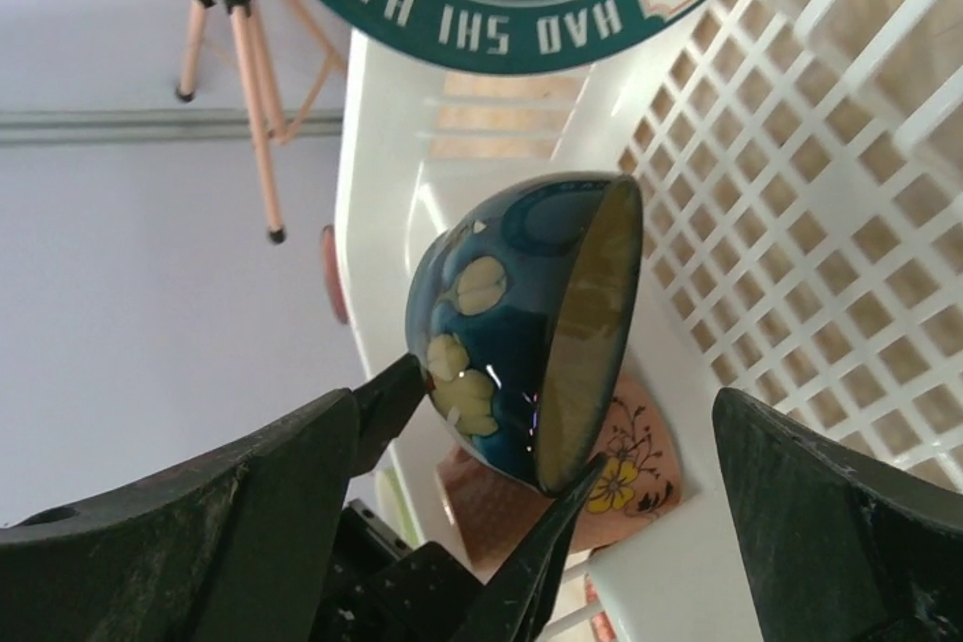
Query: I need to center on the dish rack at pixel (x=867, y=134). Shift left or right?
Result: right
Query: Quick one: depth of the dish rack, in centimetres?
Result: 20.6 cm
